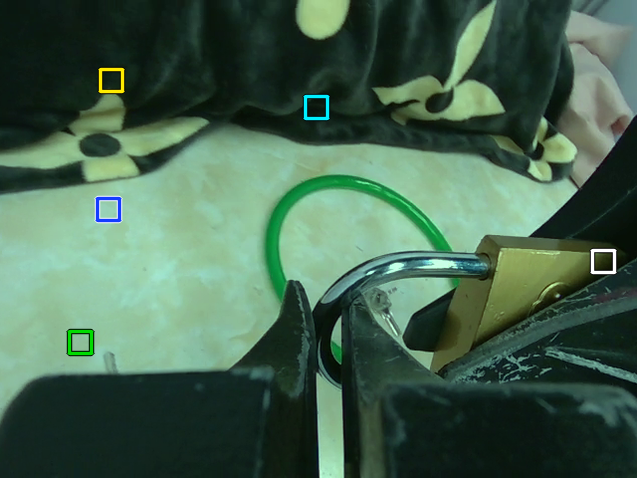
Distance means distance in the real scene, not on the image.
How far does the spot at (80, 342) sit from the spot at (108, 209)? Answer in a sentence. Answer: The vector from the spot at (108, 209) to the spot at (80, 342) has a length of 102 millimetres.
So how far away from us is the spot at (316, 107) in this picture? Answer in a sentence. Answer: From where the picture was taken, the spot at (316, 107) is about 412 millimetres away.
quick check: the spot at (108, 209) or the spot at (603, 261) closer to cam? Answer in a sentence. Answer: The nearer to the camera, of the spot at (108, 209) and the spot at (603, 261), is the spot at (603, 261).
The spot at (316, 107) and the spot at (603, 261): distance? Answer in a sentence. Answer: From the spot at (316, 107) to the spot at (603, 261) it is 325 millimetres.
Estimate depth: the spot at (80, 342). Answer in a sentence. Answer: The range from the camera to the spot at (80, 342) is 277 millimetres.
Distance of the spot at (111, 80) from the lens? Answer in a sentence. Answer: The estimated depth of the spot at (111, 80) from the camera is 299 millimetres.
